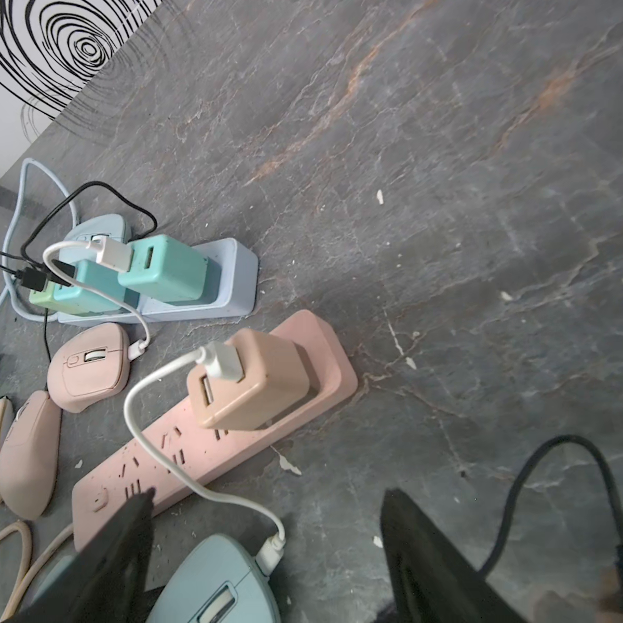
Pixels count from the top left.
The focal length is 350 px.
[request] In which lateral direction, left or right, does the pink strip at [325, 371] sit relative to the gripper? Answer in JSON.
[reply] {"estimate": "right"}
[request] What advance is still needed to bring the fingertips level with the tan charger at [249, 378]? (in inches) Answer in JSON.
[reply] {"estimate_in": 1.8}
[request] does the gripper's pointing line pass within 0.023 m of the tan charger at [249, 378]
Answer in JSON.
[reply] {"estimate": true}
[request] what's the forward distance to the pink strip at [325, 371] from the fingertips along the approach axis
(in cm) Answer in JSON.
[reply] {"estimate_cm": 7.2}
